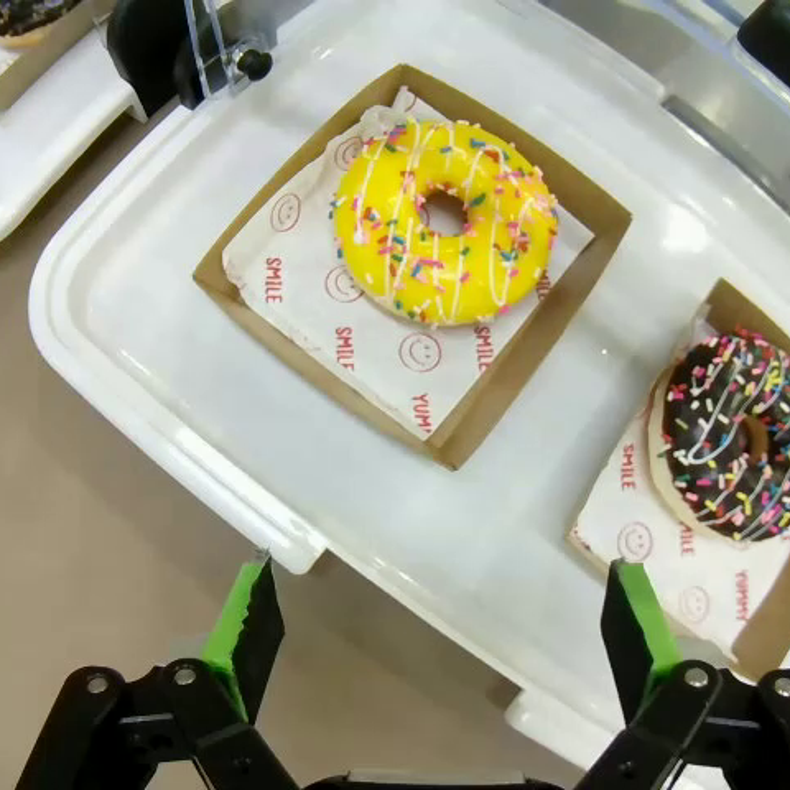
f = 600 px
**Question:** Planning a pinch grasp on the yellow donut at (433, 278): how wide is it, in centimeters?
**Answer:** ~9.0 centimeters

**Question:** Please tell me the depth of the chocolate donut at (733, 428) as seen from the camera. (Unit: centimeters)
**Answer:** ~22.1 centimeters

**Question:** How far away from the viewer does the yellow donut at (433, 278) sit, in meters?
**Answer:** ~0.226 meters

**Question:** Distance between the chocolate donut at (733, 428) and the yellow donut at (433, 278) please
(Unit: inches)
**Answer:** ~5.4 inches

